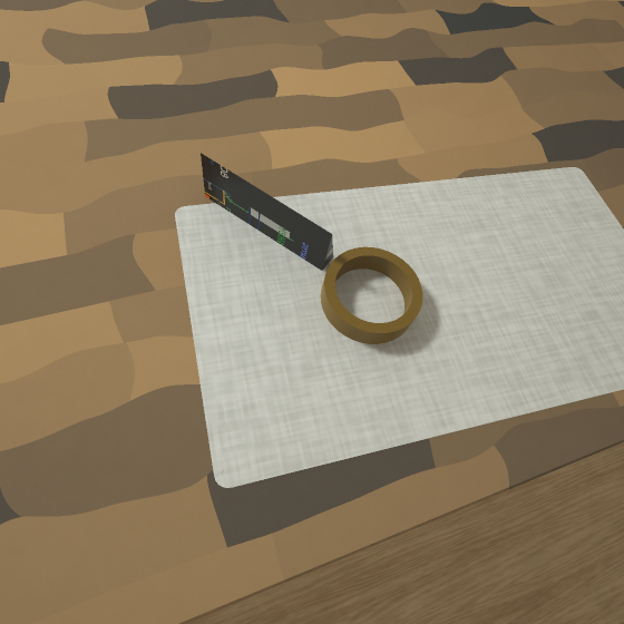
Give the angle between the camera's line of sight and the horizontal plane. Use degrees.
~61°
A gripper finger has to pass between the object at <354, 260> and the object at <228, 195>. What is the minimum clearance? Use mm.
~8 millimetres
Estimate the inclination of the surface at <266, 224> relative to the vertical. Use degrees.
~0°
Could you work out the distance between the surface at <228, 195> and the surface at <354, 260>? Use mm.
~145 millimetres
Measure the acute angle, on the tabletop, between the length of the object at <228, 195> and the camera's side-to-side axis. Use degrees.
~34°
